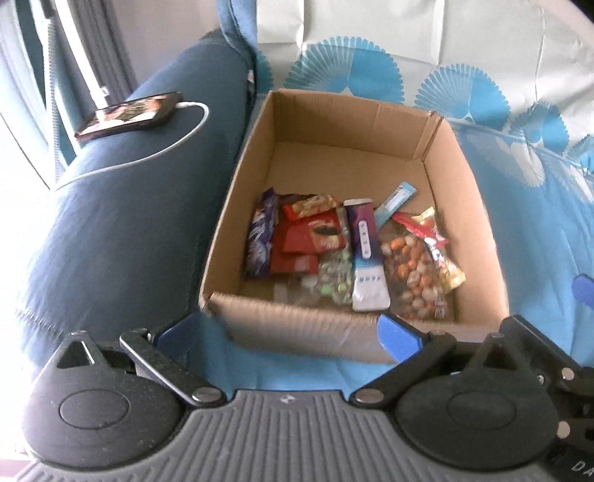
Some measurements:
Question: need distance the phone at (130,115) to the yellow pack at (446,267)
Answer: 17.8 in

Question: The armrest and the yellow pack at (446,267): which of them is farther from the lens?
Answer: the yellow pack

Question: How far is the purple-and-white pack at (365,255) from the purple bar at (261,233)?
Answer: 4.9 in

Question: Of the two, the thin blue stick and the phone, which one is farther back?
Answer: the thin blue stick

